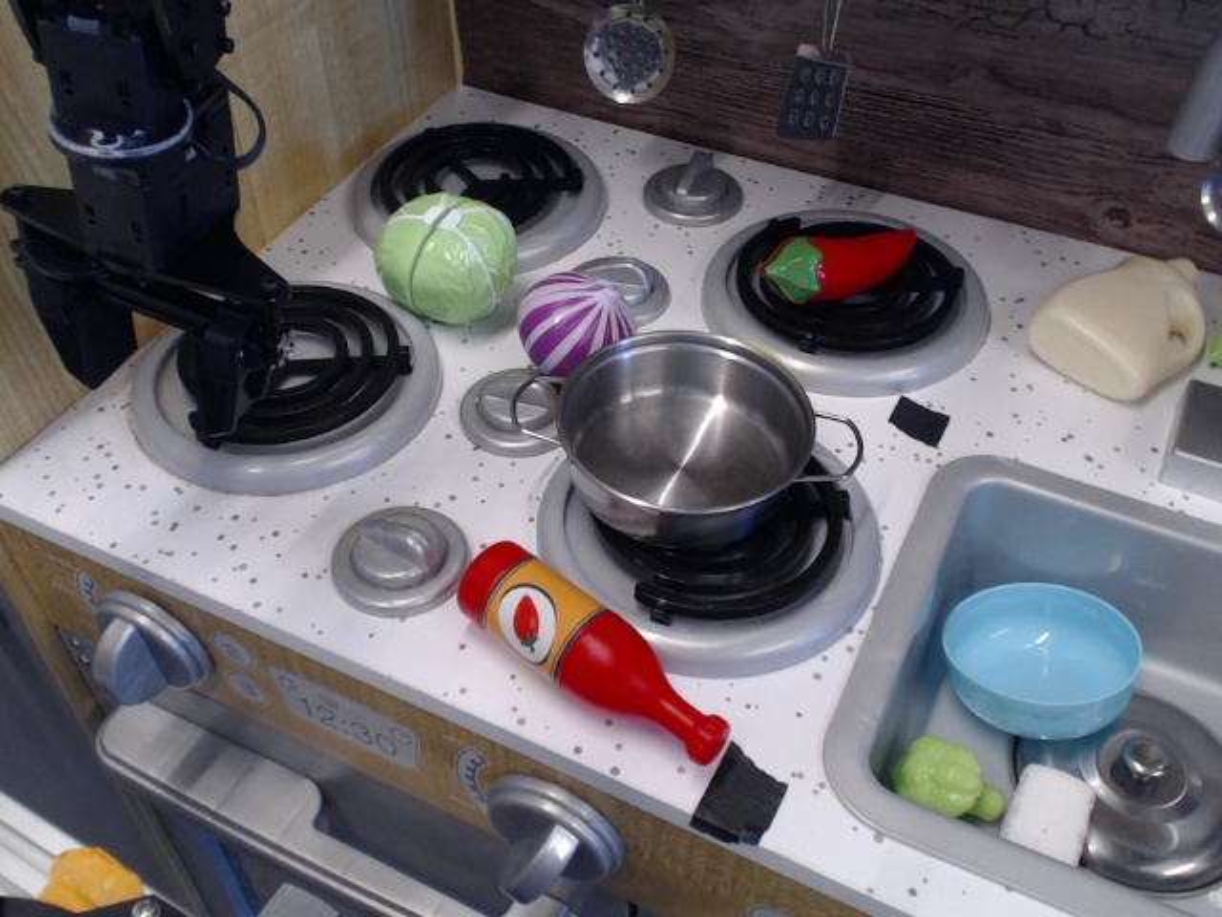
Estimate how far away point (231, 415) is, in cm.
39.0
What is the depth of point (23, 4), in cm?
31.1
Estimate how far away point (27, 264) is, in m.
0.376
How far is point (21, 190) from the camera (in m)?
0.377
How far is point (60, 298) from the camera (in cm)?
38.0
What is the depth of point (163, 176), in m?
0.343
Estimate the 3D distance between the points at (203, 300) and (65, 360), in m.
0.063
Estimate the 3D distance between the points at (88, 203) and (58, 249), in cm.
3.7
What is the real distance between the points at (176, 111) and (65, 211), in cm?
6.2
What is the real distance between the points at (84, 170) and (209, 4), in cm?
6.1
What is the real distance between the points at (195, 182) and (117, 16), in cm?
6.1
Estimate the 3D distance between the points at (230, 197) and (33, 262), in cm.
6.6
